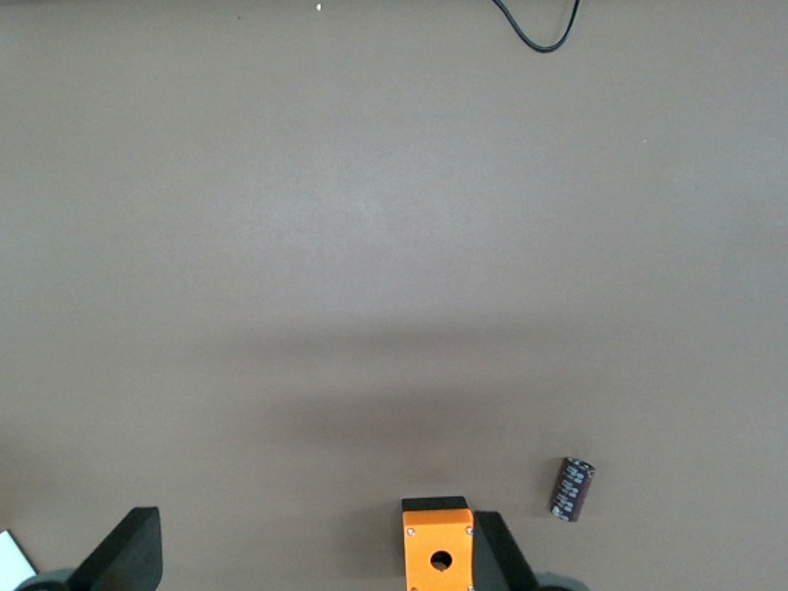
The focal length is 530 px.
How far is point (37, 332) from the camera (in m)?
0.574
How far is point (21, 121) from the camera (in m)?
0.544
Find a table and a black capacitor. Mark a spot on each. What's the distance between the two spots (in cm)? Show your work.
Table: pixel (314, 575), depth ≈ 60.2 cm
Black capacitor: pixel (574, 488), depth ≈ 55.3 cm
Offset in the image plane ≈ 29.9 cm
Depth offset = 60.2 - 55.3 = 4.9 cm
Total distance = √(offset in the image plane² + depth offset²) = √(29.9² + 4.9²) = 30.3 cm
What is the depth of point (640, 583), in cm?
59.2
